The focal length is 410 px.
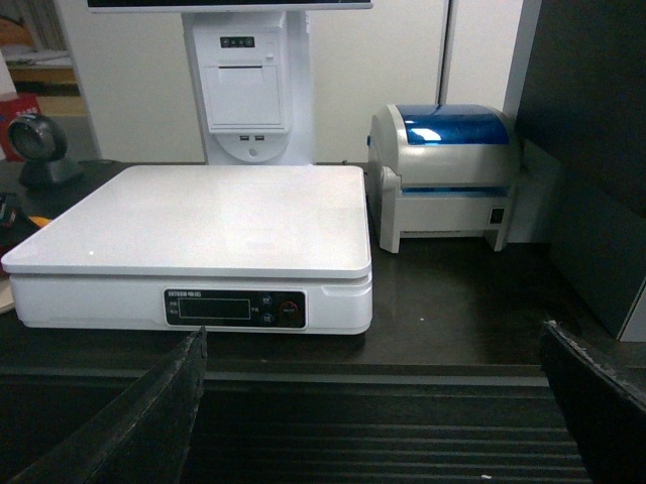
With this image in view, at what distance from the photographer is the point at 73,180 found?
31.29 inches

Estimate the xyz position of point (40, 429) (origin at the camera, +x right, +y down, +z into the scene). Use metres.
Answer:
(-0.305, 0.189, 0.430)

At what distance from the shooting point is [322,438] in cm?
43.2

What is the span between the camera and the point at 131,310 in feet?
1.262

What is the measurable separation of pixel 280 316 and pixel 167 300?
10.5 centimetres

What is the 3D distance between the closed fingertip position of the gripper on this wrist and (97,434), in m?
0.059

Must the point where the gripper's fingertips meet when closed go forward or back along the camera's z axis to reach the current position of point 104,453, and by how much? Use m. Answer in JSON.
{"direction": "back", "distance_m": 0.038}

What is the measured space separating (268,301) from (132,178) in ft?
1.072

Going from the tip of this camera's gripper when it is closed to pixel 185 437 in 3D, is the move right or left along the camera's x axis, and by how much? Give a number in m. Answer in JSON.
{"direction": "left", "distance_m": 0.040}

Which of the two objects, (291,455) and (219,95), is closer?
(291,455)

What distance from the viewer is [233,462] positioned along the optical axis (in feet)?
1.478

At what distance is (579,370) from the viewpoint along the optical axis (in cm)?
8.5

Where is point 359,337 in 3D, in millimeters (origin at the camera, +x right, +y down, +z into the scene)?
(31, 88, 414)

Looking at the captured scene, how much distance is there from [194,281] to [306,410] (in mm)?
173

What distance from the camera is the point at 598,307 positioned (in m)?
0.435

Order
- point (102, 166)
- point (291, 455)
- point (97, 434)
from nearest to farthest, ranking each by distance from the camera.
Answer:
point (97, 434)
point (291, 455)
point (102, 166)

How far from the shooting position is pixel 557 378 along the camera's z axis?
9.2 cm

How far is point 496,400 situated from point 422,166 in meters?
0.272

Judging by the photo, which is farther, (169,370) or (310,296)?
(310,296)

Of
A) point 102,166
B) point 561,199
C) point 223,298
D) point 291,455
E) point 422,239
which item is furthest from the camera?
point 102,166

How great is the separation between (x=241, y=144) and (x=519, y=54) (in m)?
0.411

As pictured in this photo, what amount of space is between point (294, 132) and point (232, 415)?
0.426 metres

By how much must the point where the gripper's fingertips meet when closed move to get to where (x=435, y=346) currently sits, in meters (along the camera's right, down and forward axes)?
(0.096, 0.072, 0.302)

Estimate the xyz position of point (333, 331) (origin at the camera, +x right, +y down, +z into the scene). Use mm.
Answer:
(4, 77, 388)

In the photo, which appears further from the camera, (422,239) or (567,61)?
(422,239)

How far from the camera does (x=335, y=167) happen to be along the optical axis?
59.5 cm

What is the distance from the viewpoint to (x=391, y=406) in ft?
1.346
